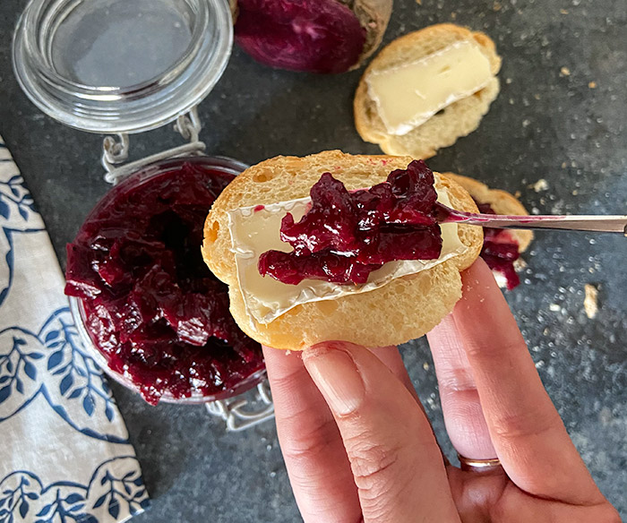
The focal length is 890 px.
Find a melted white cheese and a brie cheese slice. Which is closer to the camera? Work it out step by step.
Melted white cheese: at (287, 296), depth: about 28.7 cm
Brie cheese slice: at (427, 85), depth: about 38.8 cm
Depths: 28.7 < 38.8
Answer: melted white cheese
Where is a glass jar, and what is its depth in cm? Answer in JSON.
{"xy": [184, 276], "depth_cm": 33.8}
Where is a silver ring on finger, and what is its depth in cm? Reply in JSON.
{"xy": [479, 464], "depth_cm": 35.2}
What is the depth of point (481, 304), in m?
0.33
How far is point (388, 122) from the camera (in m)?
0.39
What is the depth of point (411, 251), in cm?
27.6
